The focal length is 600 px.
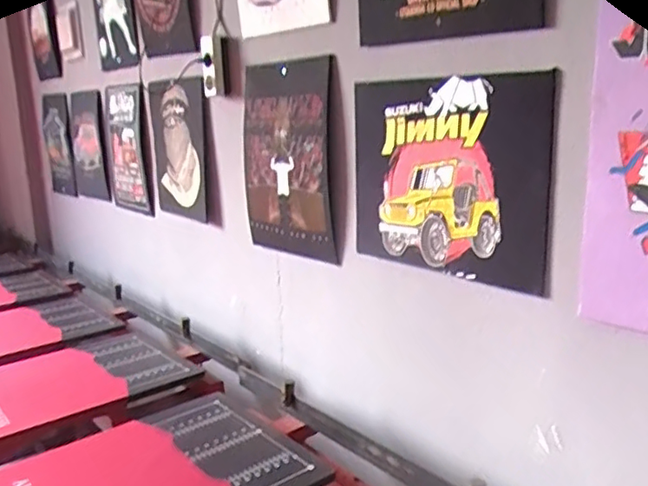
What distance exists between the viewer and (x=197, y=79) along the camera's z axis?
1387 mm

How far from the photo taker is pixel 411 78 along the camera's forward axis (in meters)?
0.964

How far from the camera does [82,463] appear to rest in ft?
3.399

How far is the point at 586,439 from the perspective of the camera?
2.811 feet

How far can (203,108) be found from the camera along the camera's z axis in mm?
1456

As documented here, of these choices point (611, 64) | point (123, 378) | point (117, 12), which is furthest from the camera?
point (117, 12)

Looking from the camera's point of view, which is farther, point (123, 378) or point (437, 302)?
point (123, 378)

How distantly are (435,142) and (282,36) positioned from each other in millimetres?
444

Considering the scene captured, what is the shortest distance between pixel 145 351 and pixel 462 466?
2.753 feet

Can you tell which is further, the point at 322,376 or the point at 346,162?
the point at 322,376

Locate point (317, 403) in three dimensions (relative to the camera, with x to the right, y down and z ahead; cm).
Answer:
(-1.6, 36.7, 138.0)

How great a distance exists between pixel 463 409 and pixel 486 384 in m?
0.098

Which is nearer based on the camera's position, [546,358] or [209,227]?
[546,358]

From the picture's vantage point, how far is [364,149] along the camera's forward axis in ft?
3.551

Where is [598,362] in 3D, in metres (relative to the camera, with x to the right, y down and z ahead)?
(0.372, 0.162, 0.821)

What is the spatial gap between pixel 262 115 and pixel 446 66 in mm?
473

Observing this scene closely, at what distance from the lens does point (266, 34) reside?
4.064ft

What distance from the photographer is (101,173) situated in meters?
2.152

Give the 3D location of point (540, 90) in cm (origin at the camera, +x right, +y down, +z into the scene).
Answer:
(28.9, -20.4, 80.9)

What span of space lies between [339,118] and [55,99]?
1626 millimetres

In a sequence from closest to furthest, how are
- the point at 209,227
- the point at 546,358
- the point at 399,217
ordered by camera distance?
the point at 546,358, the point at 399,217, the point at 209,227

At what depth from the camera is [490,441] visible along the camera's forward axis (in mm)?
1017

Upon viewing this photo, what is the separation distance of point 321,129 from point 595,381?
2.084 feet
